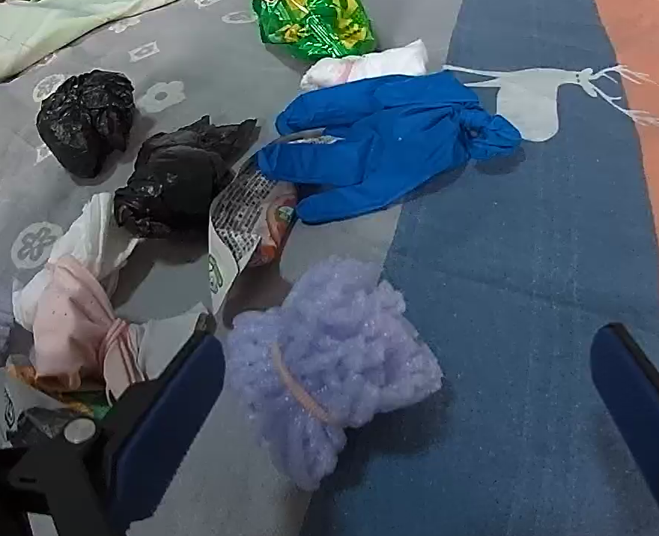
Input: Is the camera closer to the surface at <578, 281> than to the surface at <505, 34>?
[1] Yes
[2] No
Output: 1
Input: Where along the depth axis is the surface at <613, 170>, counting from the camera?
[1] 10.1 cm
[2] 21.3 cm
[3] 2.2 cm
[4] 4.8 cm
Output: 2
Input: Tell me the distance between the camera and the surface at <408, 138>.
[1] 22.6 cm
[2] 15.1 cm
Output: 1
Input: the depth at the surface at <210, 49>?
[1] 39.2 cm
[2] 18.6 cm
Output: 1
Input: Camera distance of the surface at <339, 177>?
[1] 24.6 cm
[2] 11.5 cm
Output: 1
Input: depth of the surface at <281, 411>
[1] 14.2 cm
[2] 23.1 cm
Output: 1
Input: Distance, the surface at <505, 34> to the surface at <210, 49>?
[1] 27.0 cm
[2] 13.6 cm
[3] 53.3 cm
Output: 1
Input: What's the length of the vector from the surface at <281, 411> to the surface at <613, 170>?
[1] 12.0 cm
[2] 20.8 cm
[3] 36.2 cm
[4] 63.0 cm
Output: 2
